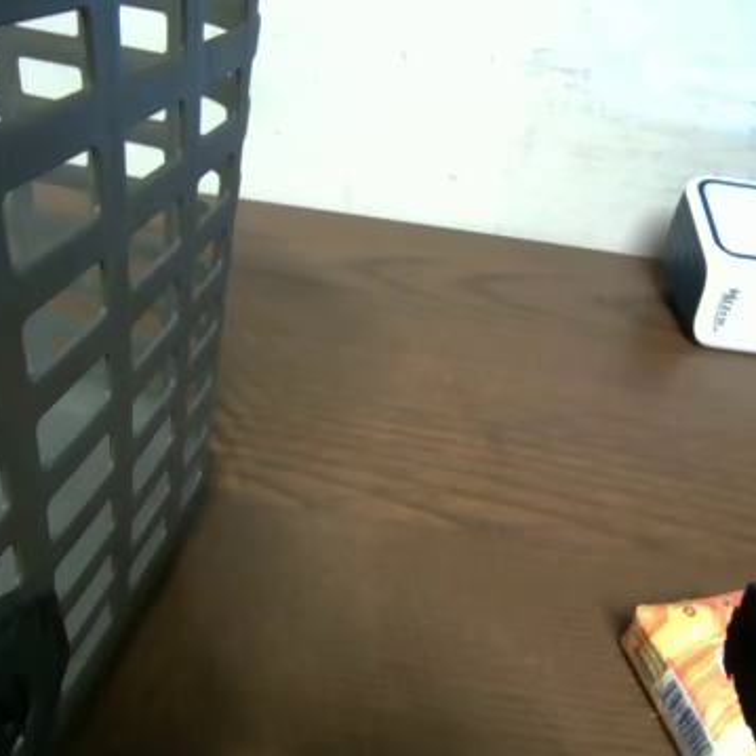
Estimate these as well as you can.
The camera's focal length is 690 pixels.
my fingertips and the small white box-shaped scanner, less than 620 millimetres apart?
yes

